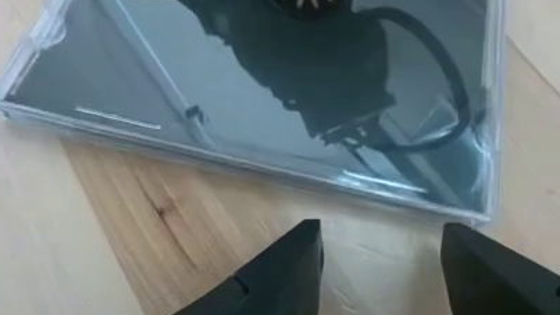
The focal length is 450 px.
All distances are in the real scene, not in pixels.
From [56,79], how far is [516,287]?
12.0 centimetres

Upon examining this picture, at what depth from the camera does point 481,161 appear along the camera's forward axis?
0.120 metres

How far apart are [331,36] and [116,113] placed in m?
0.064

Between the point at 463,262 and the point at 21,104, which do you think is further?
the point at 21,104

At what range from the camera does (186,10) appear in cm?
13.7

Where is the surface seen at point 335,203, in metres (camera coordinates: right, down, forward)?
(0.015, 0.012, 0.115)

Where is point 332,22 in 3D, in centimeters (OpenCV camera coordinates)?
(1.6, -4.1, 13.7)

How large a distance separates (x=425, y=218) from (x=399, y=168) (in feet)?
0.049

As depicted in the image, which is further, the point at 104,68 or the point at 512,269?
the point at 104,68

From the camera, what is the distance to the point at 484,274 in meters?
0.077

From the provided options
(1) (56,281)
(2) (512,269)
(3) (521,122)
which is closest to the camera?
(2) (512,269)

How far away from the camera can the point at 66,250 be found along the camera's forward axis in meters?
0.109

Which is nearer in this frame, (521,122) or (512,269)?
(512,269)

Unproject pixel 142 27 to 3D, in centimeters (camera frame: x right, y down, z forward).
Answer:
(-3.8, -3.7, 13.5)

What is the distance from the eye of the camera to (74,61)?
129 millimetres

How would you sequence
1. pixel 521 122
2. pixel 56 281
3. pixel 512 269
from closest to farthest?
1. pixel 512 269
2. pixel 56 281
3. pixel 521 122

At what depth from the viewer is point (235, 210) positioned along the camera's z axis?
0.374ft

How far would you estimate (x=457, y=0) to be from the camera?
14.2cm

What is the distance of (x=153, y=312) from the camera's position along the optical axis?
104 mm

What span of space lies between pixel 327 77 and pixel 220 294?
0.253ft

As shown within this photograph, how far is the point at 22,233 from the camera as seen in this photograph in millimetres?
110

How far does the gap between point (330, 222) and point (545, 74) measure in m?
0.087
